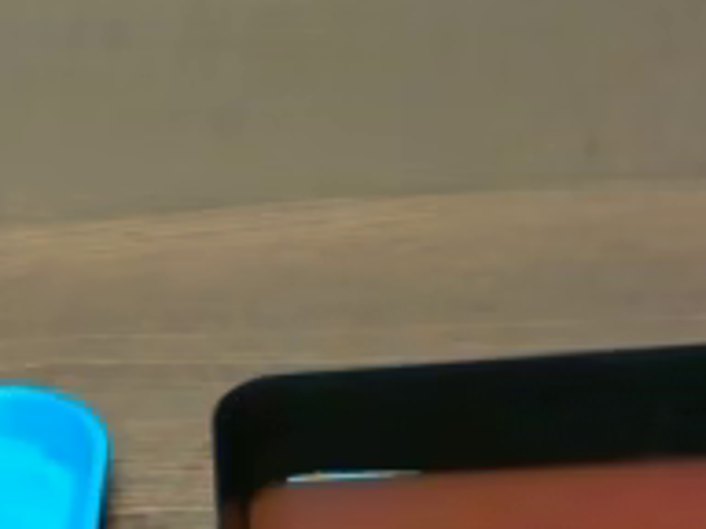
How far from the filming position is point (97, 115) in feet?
1.982

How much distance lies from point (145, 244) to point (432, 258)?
13.9cm

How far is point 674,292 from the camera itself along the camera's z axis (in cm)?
54.2

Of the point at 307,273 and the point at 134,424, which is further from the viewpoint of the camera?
the point at 307,273

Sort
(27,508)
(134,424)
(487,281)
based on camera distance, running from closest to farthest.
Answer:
(27,508)
(134,424)
(487,281)

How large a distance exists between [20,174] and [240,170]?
0.116 meters

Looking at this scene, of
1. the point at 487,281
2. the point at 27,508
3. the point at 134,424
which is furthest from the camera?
the point at 487,281

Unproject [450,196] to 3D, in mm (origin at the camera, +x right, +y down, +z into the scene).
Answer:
(45, -34, 636)

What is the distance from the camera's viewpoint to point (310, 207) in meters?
0.628

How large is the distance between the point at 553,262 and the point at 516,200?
0.221 ft

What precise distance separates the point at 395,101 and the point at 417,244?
0.252 ft

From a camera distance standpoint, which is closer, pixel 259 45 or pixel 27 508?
pixel 27 508

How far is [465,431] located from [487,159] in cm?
24.5

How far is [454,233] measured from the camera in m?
0.596

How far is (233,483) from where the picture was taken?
0.400m

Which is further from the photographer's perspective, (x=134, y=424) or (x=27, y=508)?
(x=134, y=424)

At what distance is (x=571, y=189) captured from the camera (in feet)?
2.100

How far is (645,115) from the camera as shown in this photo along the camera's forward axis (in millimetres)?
631

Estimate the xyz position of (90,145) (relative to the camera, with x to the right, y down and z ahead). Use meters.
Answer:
(-0.135, -0.062, 0.611)

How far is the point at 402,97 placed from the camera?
61.6 centimetres

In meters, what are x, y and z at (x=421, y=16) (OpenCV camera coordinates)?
(0.029, -0.118, 0.600)

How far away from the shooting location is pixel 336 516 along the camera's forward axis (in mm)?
398

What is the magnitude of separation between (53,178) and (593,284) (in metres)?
0.267
